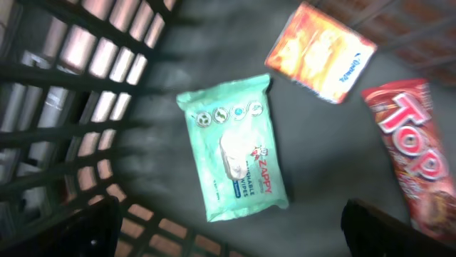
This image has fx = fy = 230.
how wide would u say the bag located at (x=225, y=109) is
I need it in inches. Around 2.9 in, I'd say.
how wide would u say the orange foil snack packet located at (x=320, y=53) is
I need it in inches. Around 2.9 in, I'd say.
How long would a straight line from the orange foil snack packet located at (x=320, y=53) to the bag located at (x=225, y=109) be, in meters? They're about 0.091 m apart.
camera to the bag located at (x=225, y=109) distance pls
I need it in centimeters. Around 20.5 cm.
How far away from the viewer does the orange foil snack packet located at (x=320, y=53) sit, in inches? The orange foil snack packet located at (x=320, y=53) sits about 7.4 in away.
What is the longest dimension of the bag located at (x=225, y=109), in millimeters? Estimated 122 mm.
